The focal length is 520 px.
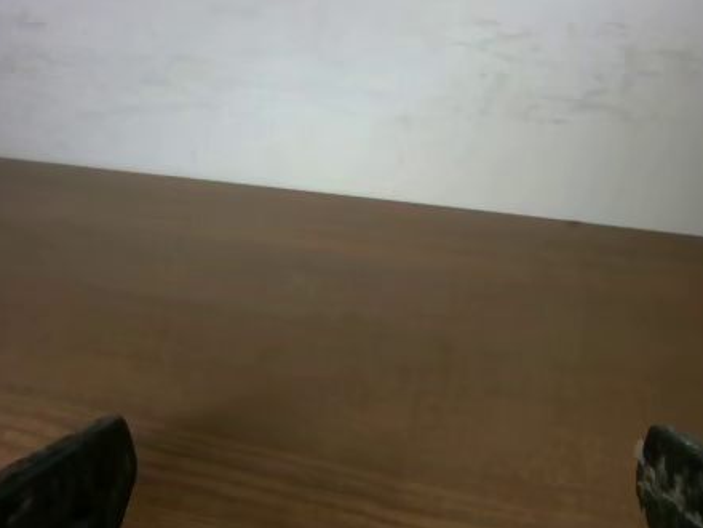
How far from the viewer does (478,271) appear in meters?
0.494

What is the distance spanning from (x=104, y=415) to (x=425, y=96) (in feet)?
1.420

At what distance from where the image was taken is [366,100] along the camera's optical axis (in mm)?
584

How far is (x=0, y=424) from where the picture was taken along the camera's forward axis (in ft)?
1.073

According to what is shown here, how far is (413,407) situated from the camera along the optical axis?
339 mm

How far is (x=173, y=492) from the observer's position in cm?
28.6

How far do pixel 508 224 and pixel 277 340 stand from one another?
0.317 metres

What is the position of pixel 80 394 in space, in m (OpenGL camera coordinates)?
(-0.175, -0.084, -0.350)

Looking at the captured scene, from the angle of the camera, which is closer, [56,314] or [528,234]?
[56,314]

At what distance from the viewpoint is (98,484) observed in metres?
0.087

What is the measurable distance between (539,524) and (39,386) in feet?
1.055

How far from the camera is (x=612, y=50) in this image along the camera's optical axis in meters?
0.503

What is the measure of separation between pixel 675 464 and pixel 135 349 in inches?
14.68

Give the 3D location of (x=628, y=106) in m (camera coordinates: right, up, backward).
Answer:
(0.293, 0.166, -0.523)

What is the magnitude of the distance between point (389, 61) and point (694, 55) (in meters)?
0.309

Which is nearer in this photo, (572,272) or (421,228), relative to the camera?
(572,272)

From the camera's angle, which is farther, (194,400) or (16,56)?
(16,56)

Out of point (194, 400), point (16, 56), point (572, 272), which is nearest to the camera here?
point (194, 400)

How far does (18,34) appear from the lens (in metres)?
0.641

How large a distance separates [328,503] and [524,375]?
0.170 meters

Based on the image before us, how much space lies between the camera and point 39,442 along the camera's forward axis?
316 millimetres

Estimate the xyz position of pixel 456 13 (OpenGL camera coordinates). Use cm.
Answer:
(10.8, 25.7, -52.1)

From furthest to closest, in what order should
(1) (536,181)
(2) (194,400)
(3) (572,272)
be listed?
(1) (536,181), (3) (572,272), (2) (194,400)
